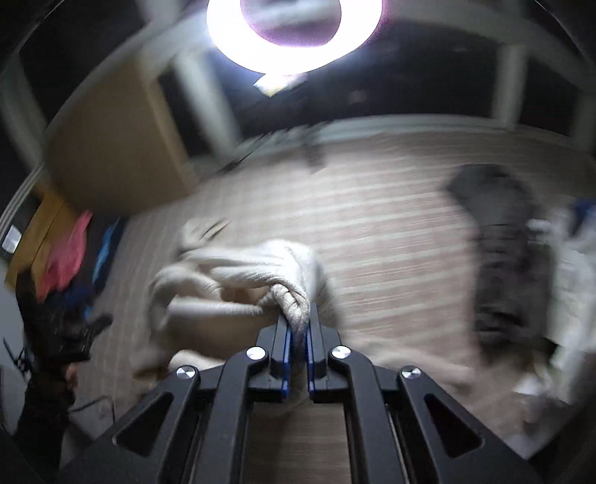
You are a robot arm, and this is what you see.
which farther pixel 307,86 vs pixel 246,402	Pixel 307,86.
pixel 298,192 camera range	47.1 centimeters.
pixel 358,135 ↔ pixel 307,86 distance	19.2 centimeters.
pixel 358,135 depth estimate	55.5 centimeters.
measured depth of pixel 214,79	43.2 centimeters.
